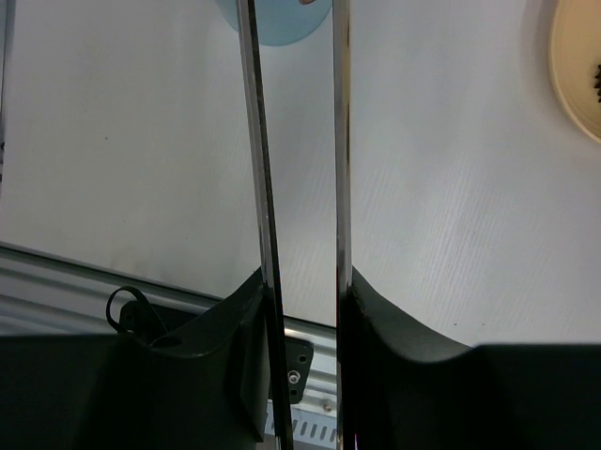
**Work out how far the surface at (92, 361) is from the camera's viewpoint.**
0.033 m

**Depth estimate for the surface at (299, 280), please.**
0.365 m

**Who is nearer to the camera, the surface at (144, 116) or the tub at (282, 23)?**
The tub at (282, 23)

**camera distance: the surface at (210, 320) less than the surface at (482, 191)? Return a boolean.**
True

